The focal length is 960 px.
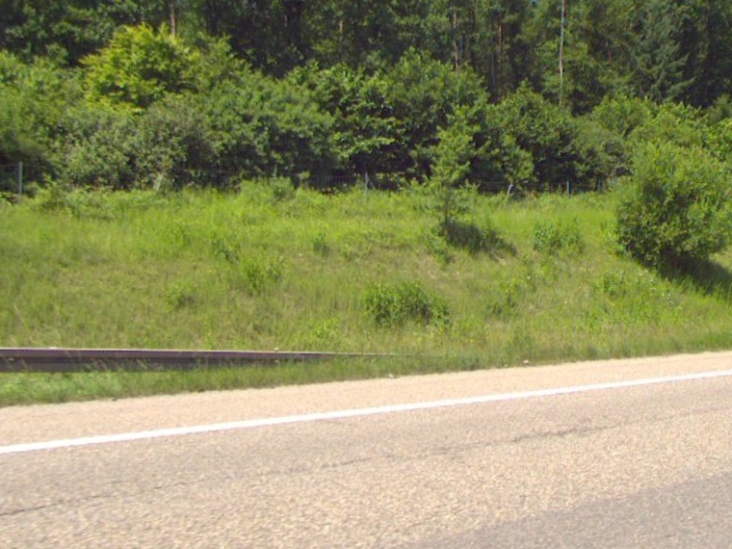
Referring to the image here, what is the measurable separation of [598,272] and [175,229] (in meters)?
13.2

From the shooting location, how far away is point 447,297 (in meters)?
22.5

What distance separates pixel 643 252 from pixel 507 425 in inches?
878

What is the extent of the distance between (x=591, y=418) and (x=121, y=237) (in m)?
12.5

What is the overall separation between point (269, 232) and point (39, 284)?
6401 millimetres

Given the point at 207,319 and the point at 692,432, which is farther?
the point at 207,319

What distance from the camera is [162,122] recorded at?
1142 inches

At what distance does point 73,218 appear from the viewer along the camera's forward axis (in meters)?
21.1

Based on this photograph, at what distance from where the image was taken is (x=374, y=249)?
76.8 feet

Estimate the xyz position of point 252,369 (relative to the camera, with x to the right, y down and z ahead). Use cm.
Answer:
(-163, 132, 1386)

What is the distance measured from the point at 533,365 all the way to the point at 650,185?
15.2 m

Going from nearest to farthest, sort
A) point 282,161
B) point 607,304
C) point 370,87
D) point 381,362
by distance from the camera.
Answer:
point 381,362
point 607,304
point 282,161
point 370,87

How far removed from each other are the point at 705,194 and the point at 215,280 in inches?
703

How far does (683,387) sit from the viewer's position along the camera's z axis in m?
13.3

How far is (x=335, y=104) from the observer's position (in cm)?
3563

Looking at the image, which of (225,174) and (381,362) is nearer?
(381,362)

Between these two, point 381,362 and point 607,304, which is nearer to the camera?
point 381,362

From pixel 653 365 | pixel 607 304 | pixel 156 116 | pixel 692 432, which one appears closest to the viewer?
pixel 692 432

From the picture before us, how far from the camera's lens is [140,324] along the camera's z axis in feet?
56.4

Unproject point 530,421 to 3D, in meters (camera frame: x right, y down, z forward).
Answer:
(1.75, 1.50, 10.13)

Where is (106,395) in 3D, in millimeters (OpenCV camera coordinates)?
(-3329, 1489, 12377)

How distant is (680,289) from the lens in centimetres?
2929

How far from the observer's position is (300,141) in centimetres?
3170
